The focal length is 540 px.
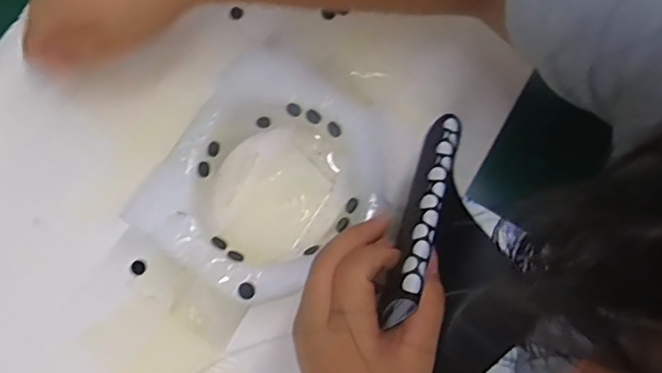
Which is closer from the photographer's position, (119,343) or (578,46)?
(578,46)

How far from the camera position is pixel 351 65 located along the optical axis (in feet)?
1.300

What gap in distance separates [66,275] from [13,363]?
6.4cm

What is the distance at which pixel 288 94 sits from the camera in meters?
0.352

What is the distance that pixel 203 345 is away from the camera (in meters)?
0.345

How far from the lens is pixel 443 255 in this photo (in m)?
0.359

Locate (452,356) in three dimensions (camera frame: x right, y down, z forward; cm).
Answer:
(7.7, 10.7, 34.3)

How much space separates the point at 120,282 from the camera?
0.359m

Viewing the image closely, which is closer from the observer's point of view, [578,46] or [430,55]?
[578,46]

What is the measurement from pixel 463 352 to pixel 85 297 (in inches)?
9.83

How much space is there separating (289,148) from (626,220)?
0.211 m

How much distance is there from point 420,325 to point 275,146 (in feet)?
0.550

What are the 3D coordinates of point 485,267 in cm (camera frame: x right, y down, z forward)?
(10.1, 5.3, 35.4)

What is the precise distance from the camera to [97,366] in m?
0.351

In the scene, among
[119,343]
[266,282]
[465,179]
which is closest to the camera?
[266,282]

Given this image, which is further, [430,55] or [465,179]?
[465,179]

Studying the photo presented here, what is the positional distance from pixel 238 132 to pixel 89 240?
0.406 ft

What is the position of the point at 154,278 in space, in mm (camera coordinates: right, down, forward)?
(-116, 60, 356)

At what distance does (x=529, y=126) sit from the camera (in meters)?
0.397

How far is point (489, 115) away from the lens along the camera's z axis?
15.62 inches

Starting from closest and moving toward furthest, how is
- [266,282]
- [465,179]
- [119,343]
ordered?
1. [266,282]
2. [119,343]
3. [465,179]

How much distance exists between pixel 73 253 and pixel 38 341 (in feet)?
0.199

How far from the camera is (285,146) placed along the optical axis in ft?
1.244
